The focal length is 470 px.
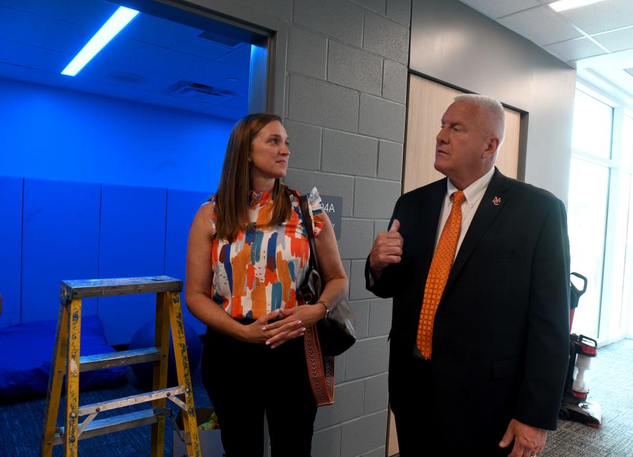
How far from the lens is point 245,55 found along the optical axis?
13.3 feet

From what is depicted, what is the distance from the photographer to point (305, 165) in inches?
85.7

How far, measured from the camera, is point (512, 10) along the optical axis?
3.01 metres

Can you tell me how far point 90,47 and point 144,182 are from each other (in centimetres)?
216

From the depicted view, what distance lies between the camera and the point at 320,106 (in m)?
2.23

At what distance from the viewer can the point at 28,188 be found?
4.49 metres

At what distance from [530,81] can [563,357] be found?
2801 millimetres

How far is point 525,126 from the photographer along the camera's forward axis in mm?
3545

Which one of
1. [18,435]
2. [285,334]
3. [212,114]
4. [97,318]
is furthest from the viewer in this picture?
[212,114]

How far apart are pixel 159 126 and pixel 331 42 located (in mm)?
4384

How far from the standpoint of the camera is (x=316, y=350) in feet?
5.21

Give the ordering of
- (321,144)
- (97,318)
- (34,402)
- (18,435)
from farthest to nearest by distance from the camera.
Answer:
(97,318) > (34,402) > (18,435) > (321,144)

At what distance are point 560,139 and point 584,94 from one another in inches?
60.2

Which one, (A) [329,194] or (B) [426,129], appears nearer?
(A) [329,194]

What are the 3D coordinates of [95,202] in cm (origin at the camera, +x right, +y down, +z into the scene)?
(-222, -27, 473)

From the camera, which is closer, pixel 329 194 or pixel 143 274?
pixel 329 194

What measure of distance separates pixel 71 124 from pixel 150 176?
1064mm

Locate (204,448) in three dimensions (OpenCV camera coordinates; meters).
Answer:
(-0.48, 0.94, 2.02)

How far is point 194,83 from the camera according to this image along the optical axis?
4.97 meters

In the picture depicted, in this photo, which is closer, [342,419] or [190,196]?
[342,419]

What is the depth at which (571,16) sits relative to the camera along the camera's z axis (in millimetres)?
3088

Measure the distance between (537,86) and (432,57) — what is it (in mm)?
1308

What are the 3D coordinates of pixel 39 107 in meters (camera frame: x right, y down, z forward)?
(-3.12, -1.36, 5.28)
